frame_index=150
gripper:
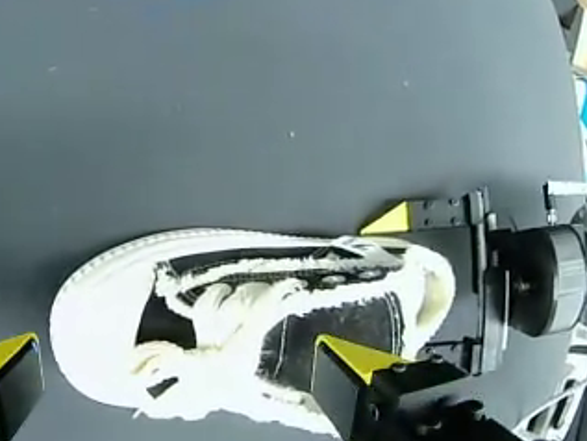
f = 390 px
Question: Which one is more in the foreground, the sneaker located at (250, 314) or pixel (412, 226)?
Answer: The sneaker located at (250, 314).

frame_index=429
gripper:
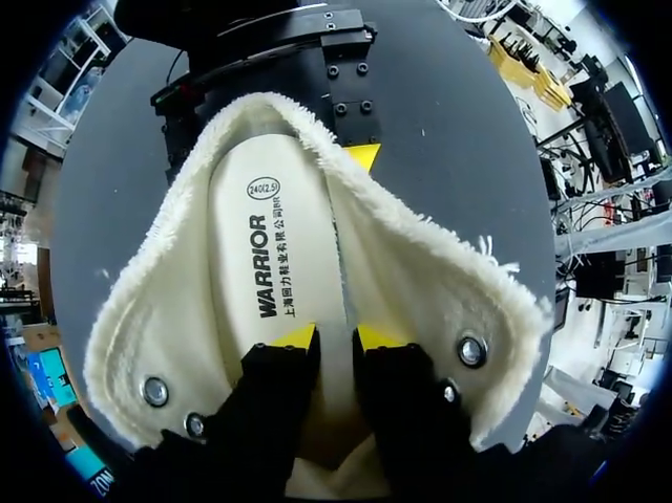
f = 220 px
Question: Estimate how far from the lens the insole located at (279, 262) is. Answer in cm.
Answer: Approximately 10.3 centimeters.

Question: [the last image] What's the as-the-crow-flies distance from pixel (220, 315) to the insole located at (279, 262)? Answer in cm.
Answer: Approximately 4.0 centimeters.

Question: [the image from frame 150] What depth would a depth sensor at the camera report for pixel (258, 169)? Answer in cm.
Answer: Approximately 25.0 centimeters.

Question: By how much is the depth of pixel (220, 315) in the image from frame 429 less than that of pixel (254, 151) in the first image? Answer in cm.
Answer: 15.6 centimeters.

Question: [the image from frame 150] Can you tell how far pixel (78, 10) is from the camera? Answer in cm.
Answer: Approximately 19.4 centimeters.

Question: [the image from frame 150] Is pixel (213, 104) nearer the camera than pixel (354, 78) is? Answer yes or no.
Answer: Yes.

